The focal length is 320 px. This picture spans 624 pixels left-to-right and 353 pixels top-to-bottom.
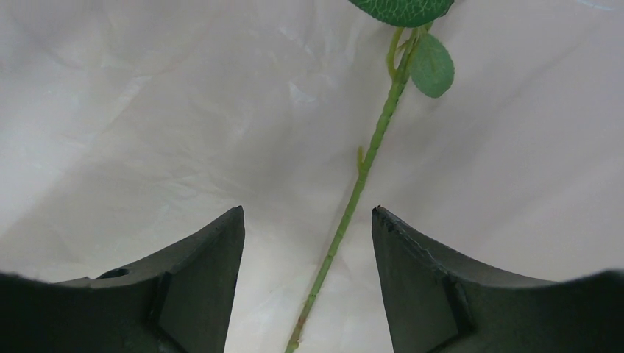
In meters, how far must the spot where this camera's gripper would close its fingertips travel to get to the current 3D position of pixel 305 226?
0.039

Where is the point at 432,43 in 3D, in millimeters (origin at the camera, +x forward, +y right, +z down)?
(136, 52, -58)

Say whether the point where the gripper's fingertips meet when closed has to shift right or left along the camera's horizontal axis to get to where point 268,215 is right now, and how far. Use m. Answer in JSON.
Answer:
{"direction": "left", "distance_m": 0.023}

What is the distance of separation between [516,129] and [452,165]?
39mm

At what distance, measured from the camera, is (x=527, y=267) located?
186mm

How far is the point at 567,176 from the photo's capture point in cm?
17.6

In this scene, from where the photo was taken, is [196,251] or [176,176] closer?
[196,251]

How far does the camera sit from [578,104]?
16.9 cm

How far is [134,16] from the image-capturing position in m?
0.169

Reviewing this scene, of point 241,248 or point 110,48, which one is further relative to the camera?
point 110,48

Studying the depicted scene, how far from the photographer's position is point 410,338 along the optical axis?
0.303 feet

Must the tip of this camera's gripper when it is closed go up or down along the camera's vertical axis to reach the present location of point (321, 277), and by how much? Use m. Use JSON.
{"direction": "down", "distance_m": 0.043}

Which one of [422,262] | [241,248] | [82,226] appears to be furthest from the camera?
[82,226]

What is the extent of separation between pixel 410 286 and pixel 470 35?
140 mm

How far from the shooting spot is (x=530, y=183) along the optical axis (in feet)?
0.582

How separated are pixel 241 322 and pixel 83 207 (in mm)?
117

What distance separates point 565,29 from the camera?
0.163m

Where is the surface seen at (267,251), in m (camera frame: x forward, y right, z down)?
(0.189, -0.026, 0.044)

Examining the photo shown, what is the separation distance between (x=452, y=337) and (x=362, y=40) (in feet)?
0.483

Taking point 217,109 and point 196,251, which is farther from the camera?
point 217,109

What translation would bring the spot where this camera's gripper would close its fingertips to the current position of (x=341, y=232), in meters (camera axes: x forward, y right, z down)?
(0.036, 0.019, 0.015)

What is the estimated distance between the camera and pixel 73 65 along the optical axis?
0.174 metres

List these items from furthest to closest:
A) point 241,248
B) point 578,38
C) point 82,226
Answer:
point 82,226 > point 578,38 > point 241,248

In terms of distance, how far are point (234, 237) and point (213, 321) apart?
3.4cm

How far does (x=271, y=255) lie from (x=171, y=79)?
0.115 metres

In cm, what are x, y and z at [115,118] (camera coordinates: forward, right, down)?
(17.8, -11.0, -3.4)

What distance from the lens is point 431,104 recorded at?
0.172 metres
